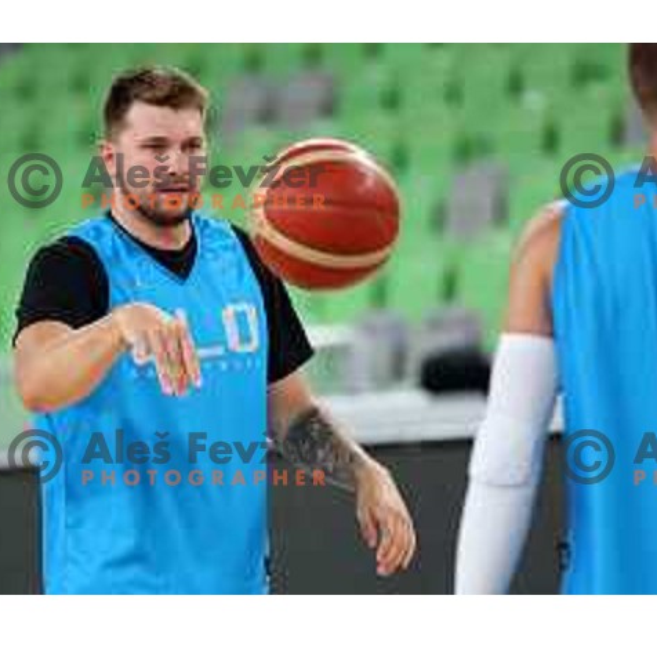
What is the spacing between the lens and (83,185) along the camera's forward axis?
788 cm

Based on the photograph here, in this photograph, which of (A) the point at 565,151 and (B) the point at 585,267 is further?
(A) the point at 565,151

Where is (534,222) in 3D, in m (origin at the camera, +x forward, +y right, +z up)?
(7.40, 0.38, 0.20)

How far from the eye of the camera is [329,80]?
924cm

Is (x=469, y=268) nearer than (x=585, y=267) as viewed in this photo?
No

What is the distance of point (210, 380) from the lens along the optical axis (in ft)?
24.9

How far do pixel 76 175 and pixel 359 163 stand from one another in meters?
0.63

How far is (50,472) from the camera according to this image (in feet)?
25.4

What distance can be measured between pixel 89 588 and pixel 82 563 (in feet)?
0.17

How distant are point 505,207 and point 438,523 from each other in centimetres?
150

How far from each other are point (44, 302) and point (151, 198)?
333 mm

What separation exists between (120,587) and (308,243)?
0.74 m

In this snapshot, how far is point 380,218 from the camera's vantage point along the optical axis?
7.64 metres

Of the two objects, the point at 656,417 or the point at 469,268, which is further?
the point at 469,268

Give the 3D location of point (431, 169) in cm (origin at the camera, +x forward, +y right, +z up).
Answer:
(880, 23, 35)

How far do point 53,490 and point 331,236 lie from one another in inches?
30.2

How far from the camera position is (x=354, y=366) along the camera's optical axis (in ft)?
28.2

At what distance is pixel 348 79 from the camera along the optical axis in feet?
30.0

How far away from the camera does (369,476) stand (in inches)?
303

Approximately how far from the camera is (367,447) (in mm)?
7892

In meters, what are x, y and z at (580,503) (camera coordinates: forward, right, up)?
(7.31, 0.46, -0.32)
